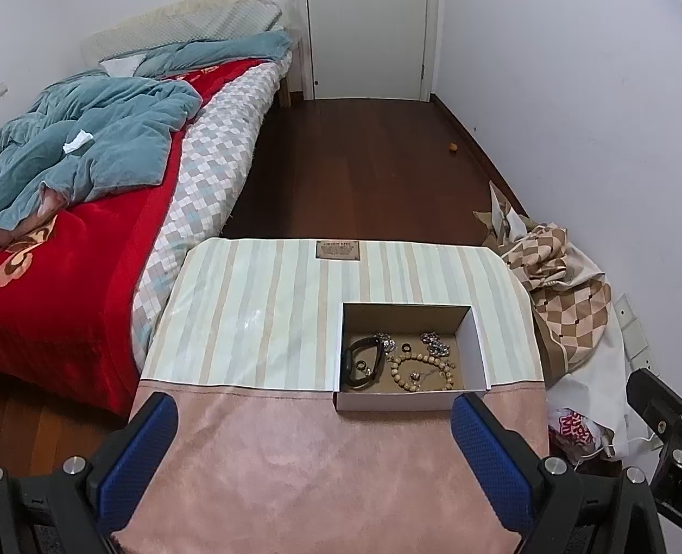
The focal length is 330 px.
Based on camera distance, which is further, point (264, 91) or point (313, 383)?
point (264, 91)

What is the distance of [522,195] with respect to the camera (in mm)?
1267

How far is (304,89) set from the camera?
6.938 feet

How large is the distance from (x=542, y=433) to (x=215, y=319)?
0.51 m

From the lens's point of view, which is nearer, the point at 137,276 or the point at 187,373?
the point at 187,373

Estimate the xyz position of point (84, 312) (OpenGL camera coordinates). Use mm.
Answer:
(-413, -51, -419)

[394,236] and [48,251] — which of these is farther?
[394,236]

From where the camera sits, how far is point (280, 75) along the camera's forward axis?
1411 mm

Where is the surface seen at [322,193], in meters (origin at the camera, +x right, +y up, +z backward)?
(-0.075, 0.362, -1.412)

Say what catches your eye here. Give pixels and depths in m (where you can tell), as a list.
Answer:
- wooden bead bracelet (421,371)
- covered table (255,449): 0.354 m
- cardboard box (410,402): 0.358 m
- black band (363,363)

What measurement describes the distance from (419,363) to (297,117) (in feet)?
6.43

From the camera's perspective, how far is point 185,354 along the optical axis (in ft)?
1.42

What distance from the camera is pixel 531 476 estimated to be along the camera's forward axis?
6.3cm

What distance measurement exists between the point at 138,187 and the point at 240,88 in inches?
28.65

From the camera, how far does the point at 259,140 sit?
69.01 inches

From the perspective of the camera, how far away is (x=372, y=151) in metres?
1.66

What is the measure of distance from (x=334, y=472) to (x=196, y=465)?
0.17 m

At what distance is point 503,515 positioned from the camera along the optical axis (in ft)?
0.22
